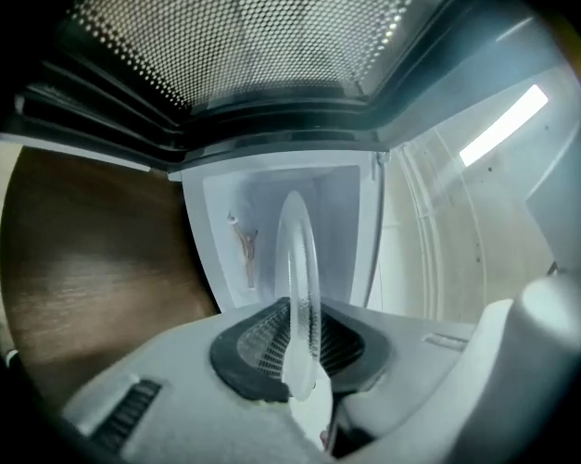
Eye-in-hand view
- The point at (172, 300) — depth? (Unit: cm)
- About 12.9 cm.
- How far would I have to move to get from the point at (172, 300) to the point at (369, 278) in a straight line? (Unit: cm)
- About 24.5 cm.
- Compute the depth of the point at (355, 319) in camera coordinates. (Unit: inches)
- About 2.8 in.
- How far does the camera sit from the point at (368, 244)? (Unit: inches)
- About 6.0 in.
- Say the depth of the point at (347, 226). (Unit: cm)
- About 16.1 cm.
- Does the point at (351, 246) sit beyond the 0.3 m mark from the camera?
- No.
